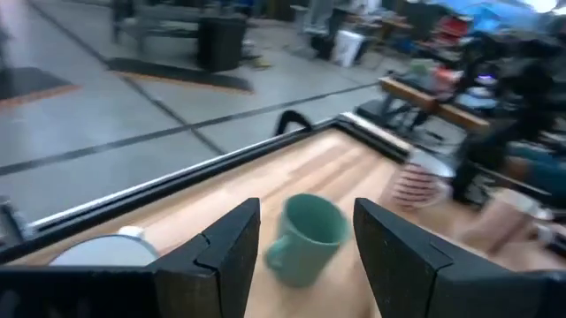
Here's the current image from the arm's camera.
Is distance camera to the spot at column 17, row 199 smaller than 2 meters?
yes
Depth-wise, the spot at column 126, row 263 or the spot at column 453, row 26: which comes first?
spot at column 126, row 263
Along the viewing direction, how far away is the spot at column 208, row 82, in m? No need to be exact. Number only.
3.3
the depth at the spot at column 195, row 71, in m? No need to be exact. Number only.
3.5
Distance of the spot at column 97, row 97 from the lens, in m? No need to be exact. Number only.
2.3
